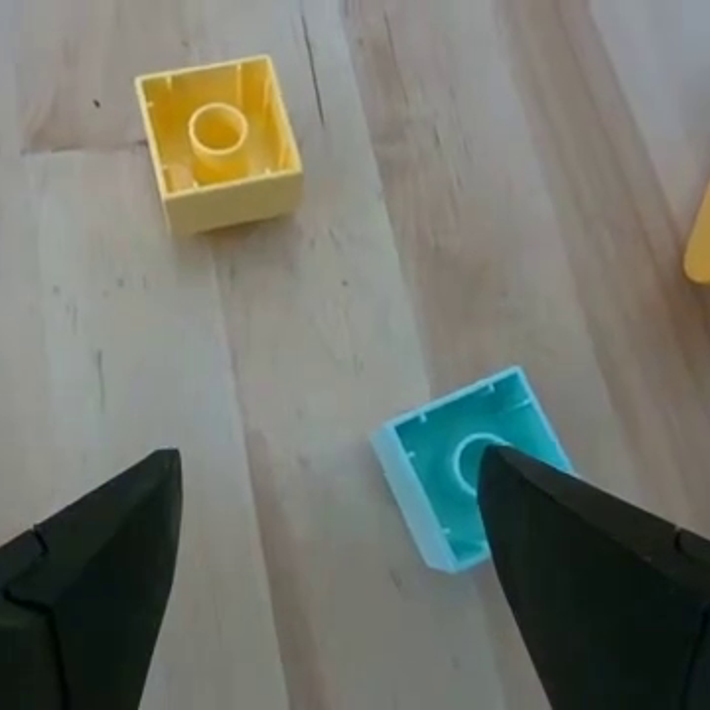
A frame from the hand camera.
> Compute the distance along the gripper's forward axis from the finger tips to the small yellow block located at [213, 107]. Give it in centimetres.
around 5.7 cm
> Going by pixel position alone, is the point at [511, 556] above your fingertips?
nope
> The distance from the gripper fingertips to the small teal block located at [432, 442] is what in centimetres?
around 3.0 cm
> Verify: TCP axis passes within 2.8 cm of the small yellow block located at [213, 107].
nope
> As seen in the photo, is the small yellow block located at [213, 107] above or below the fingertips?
above
